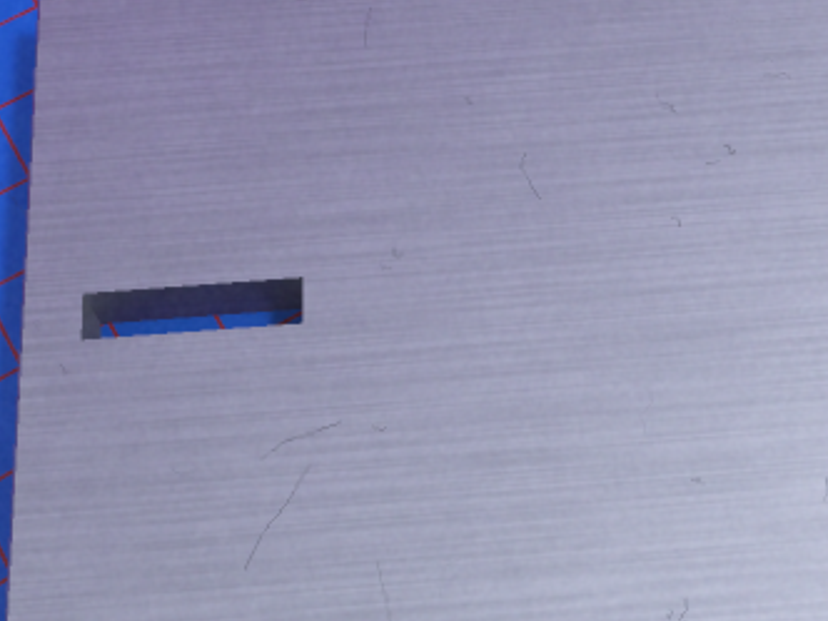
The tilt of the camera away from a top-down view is 23 deg.
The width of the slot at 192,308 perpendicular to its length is 0.3 in.
